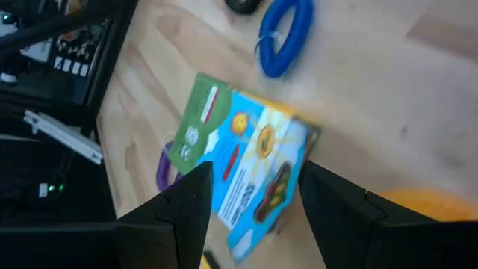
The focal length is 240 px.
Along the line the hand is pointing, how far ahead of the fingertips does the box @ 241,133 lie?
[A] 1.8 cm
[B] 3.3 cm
B
